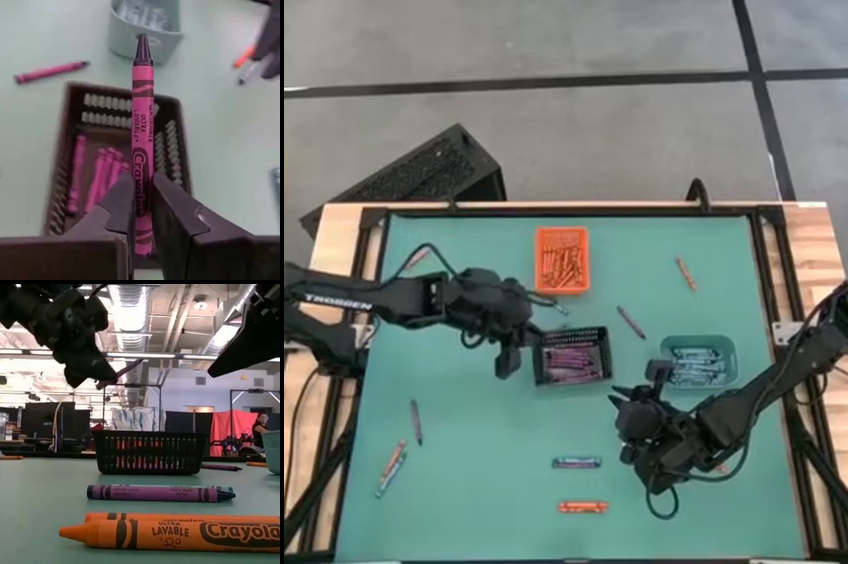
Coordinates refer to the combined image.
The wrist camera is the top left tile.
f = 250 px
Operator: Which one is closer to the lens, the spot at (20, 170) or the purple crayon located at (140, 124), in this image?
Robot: purple crayon located at (140, 124)
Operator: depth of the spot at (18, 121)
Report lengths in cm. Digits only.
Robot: 26.4
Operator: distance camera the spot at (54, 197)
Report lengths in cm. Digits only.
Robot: 18.5
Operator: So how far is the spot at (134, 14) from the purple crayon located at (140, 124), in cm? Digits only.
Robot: 37.8
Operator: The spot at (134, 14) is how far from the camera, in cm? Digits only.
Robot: 41.6
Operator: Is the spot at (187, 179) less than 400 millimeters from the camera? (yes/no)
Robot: Yes.
